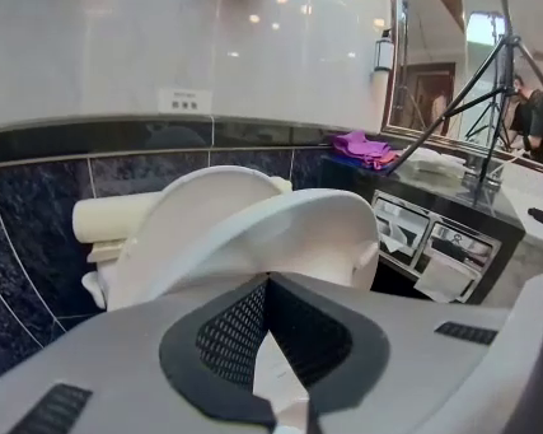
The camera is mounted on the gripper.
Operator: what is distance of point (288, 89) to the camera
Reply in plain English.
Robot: It's 392 millimetres away.
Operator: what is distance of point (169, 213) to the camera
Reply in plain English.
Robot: It's 195 millimetres away.
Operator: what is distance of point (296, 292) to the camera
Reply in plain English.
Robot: It's 94 millimetres away.
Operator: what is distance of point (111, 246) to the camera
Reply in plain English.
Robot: It's 258 millimetres away.
